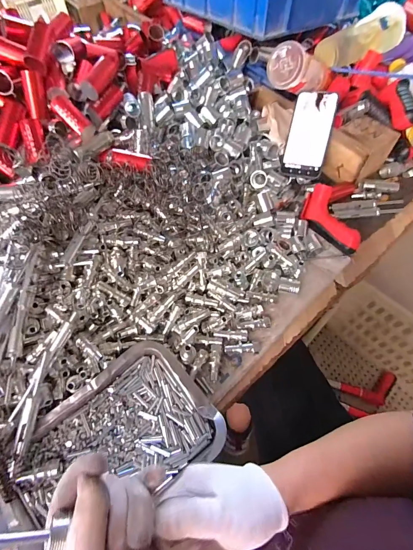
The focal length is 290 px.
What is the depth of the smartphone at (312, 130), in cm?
55.1
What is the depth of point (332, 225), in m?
0.506
